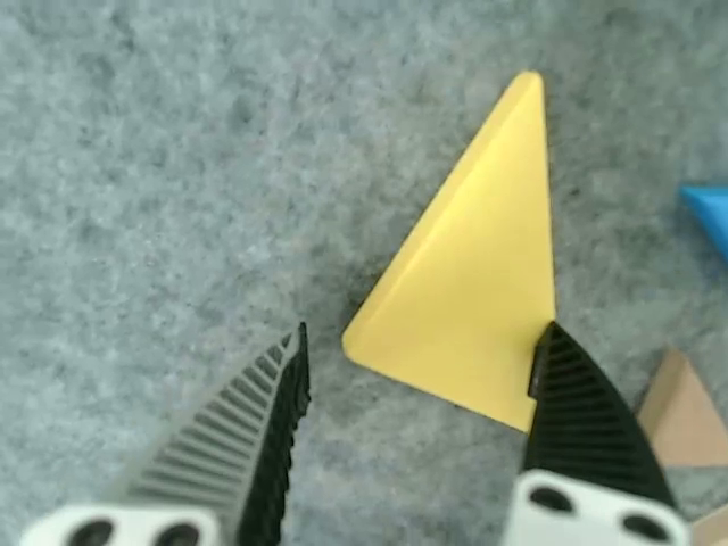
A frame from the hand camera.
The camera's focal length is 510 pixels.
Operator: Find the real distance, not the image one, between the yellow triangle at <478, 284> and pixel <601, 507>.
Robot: about 47 mm
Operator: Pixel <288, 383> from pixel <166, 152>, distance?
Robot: about 51 mm
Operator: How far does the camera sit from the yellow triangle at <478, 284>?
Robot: about 106 mm
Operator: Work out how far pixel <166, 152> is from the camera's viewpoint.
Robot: about 99 mm
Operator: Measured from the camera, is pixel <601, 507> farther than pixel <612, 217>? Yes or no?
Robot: no
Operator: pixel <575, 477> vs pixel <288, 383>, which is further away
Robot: pixel <288, 383>
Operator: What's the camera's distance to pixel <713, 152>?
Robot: about 99 mm
